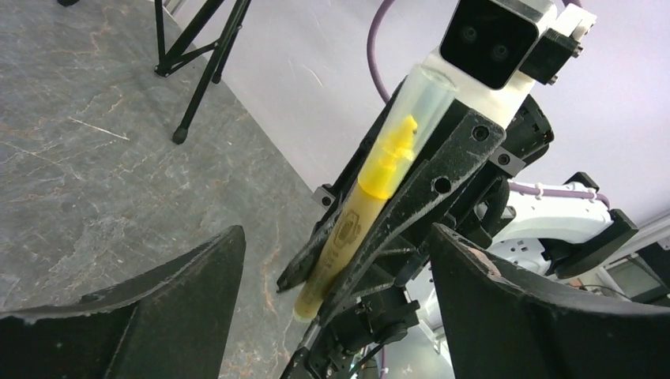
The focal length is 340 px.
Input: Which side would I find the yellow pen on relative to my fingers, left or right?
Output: right
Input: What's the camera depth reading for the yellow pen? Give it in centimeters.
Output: around 8.5 cm
